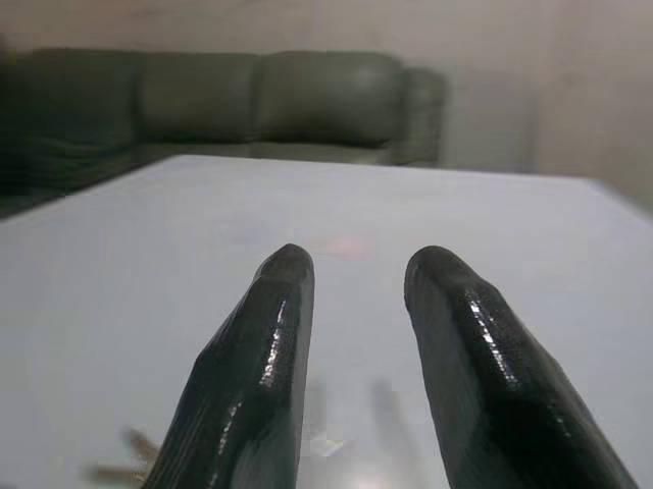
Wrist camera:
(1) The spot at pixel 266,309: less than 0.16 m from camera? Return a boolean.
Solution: True
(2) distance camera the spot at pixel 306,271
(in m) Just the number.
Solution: 0.087
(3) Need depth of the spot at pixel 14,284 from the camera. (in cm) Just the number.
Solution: 33.6
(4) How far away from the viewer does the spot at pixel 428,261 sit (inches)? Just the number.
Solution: 3.7
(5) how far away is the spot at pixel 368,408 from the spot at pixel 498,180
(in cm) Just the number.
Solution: 79.0
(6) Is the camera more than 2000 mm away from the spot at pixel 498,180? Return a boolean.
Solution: False
